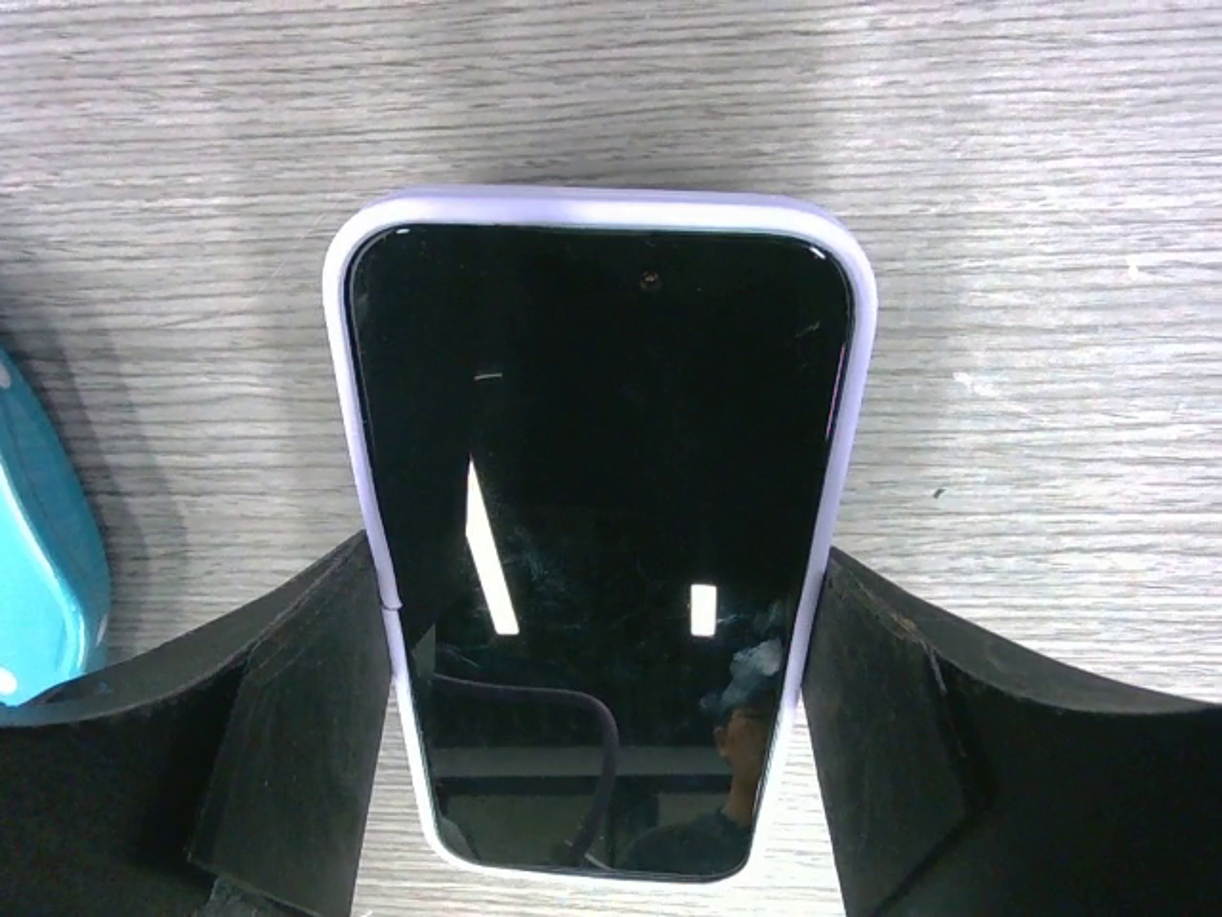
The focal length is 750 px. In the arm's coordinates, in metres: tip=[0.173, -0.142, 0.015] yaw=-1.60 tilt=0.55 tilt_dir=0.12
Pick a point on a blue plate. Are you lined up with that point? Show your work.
Blue plate: pixel (52, 558)
Going straight down, the gripper lands at: (595, 554)
Error right in the picture: about -0.103 m
Error up in the picture: about 0.002 m
Picture right, in the arm's axes = (cos(yaw), sin(yaw)) = (cos(-1.60), sin(-1.60)) = (-0.029, -1.000)
Picture up, in the arm's axes = (-sin(yaw), cos(yaw)) = (1.000, -0.029)
Move = error right * picture right + error up * picture up = -0.103 * (-0.029, -1.000) + 0.002 * (1.000, -0.029) = (0.005, 0.103) m
Target = tip + move = (0.173, -0.142) + (0.005, 0.103) = (0.178, -0.039) m
Length of the move = sqrt(0.005^2 + 0.103^2) = 0.103 m
Lined up (within 0.02 m)? 0.103 >= 0.02, so no
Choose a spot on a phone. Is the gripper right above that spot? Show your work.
Phone: pixel (600, 386)
Going straight down, the gripper lands at: (595, 554)
Error right in the picture: about 0.004 m
Error up in the picture: about 0.042 m
Picture right, in the arm's axes = (cos(yaw), sin(yaw)) = (cos(-1.60), sin(-1.60)) = (-0.029, -1.000)
Picture up, in the arm's axes = (-sin(yaw), cos(yaw)) = (1.000, -0.029)
Move = error right * picture right + error up * picture up = 0.004 * (-0.029, -1.000) + 0.042 * (1.000, -0.029) = (0.042, -0.005) m
Target = tip + move = (0.173, -0.142) + (0.042, -0.005) = (0.215, -0.147) m
Length of the move = sqrt(0.042^2 + (-0.005)^2) = 0.042 m
Lined up (within 0.02 m)? 0.042 >= 0.02, so no
